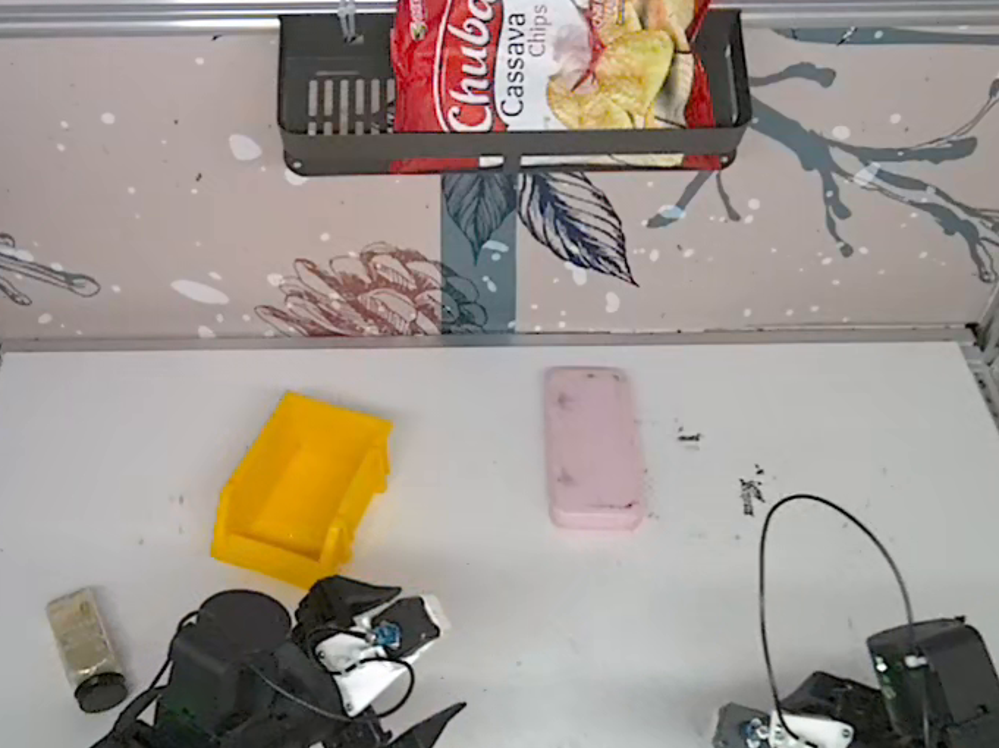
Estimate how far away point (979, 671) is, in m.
0.63
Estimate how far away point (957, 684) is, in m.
0.63
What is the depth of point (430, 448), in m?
1.13
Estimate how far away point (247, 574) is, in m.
1.02
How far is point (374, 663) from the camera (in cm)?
67.6
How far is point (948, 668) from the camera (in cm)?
62.8
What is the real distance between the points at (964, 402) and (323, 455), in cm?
71.4
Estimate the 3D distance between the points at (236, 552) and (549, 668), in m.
0.31
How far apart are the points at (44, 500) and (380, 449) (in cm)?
35.2
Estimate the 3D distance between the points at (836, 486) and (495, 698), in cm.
42.6
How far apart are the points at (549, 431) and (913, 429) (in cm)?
39.8
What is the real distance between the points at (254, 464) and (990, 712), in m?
0.67
